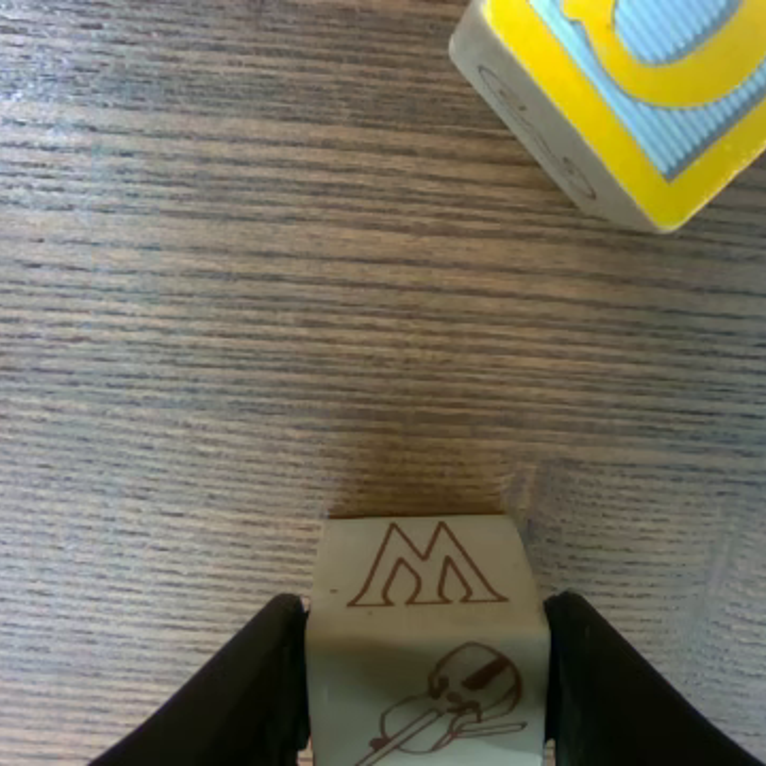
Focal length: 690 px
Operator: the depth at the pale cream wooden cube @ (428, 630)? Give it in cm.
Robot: I'd estimate 8.3 cm.
